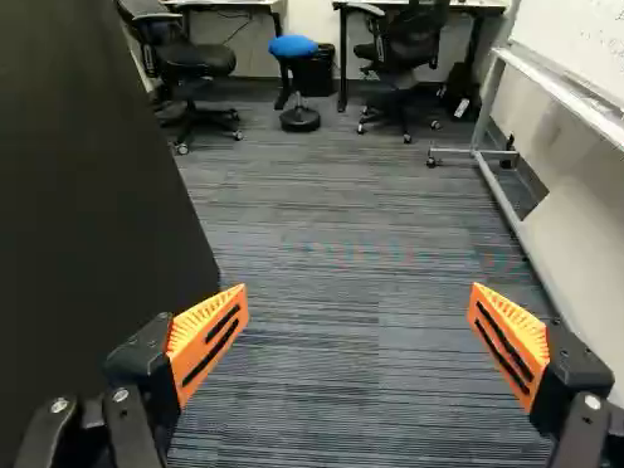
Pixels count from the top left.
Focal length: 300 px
how much behind the point seen at (49, 186) is the blue stool seen at (292, 45)
Round it. 1.4 m
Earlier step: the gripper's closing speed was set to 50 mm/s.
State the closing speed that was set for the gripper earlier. 50 mm/s
What's the distance between the blue stool seen at (292, 45) and the spot at pixel (357, 86)? Round it. 1.2 m
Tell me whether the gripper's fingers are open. Yes, they are open.
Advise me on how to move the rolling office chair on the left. Hold it firmly by the backrest or armrest and roll it slowly on its casters.
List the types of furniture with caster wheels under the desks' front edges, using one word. Chairs
